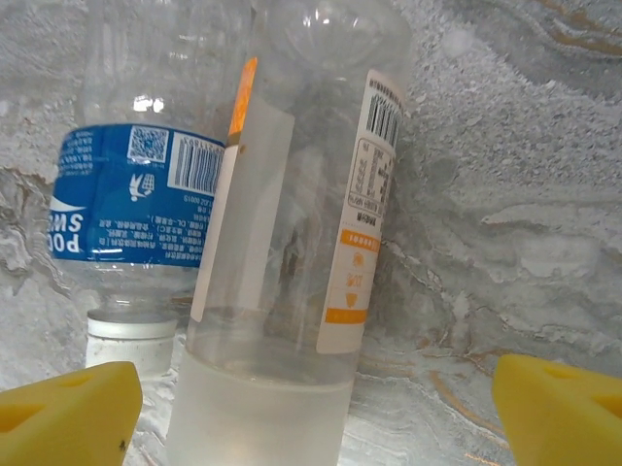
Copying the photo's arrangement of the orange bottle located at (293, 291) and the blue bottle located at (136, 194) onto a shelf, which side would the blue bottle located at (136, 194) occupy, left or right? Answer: left
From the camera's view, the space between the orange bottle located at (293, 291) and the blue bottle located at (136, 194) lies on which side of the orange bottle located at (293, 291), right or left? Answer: left
